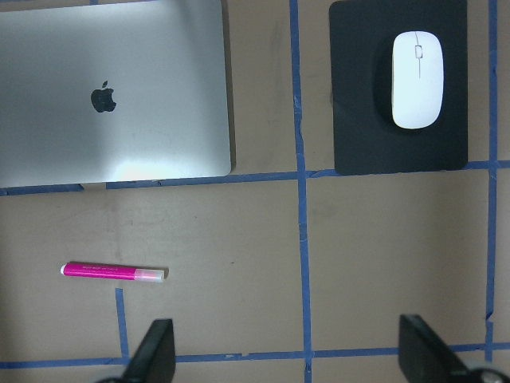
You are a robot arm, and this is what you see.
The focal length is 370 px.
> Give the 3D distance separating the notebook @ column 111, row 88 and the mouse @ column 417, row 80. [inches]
Taking depth into account, the notebook @ column 111, row 88 and the mouse @ column 417, row 80 are 14.4in apart.
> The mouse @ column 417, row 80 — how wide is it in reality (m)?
The estimated width of the mouse @ column 417, row 80 is 0.060m.
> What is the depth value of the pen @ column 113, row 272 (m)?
The distance from the camera to the pen @ column 113, row 272 is 0.482m.
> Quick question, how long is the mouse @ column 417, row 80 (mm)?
The overall length of the mouse @ column 417, row 80 works out to 113mm.
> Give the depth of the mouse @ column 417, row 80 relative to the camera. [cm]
The mouse @ column 417, row 80 has a depth from the camera of 42.9cm.
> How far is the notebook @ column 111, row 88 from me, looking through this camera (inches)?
The notebook @ column 111, row 88 has a depth from the camera of 17.9in.
